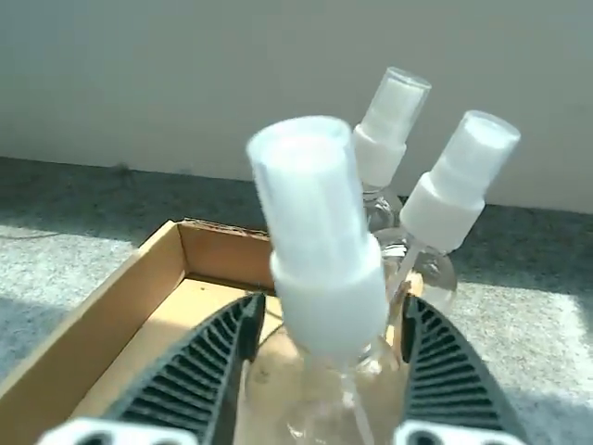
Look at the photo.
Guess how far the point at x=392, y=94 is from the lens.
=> 15.2 cm
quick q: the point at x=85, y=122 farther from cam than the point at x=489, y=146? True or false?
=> True
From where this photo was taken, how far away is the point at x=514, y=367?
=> 22.1 cm
